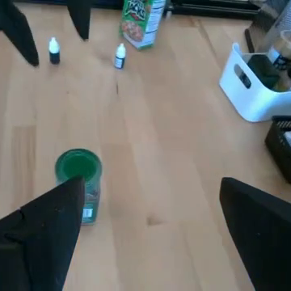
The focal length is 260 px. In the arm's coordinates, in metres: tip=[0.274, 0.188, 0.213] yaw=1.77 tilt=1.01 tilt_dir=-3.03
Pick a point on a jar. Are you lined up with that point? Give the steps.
Jar: at (77, 163)
Going straight down, the gripper lands at: (113, 283)
Error right in the picture ≈ -0.046 m
Error up in the picture ≈ 0.086 m
Picture right, in the arm's axes = (cos(yaw), sin(yaw)) = (cos(1.77), sin(1.77)) = (-0.198, 0.980)
Picture up, in the arm's axes = (-sin(yaw), cos(yaw)) = (-0.980, -0.198)
Move = error right * picture right + error up * picture up = -0.046 * (-0.198, 0.980) + 0.086 * (-0.980, -0.198) = (-0.075, -0.062) m
Goal = tip + move = (0.274, 0.188) + (-0.075, -0.062) = (0.199, 0.126) m
Length of the move = sqrt((-0.075)^2 + (-0.062)^2) = 0.097 m
Lined up (within 0.02 m)? 0.097 >= 0.02, so no
